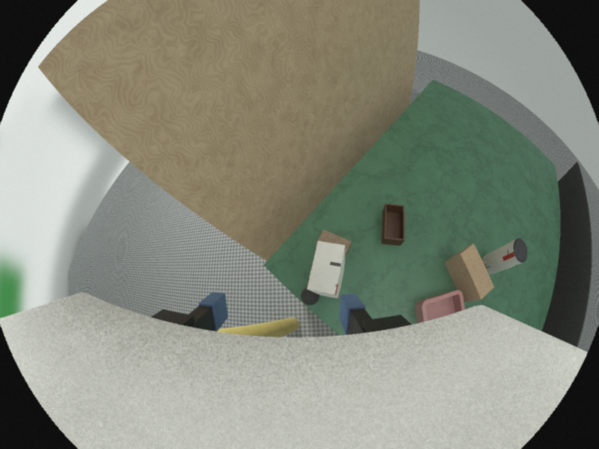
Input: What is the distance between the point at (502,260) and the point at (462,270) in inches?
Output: 4.3 in
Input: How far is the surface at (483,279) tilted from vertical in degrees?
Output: 90°
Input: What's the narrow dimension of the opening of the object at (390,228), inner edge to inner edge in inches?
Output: 1.6 in
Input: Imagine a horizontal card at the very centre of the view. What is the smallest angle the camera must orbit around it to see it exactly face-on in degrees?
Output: 26°
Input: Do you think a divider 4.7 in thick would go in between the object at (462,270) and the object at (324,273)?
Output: yes
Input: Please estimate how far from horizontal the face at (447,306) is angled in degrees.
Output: 0°
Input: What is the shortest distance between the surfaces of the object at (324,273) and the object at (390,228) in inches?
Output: 4.0 in
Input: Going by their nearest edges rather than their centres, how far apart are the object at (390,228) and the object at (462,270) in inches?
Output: 4.8 in
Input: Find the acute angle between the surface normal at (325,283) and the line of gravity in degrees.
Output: 0°
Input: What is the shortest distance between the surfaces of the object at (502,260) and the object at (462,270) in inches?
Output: 2.0 in
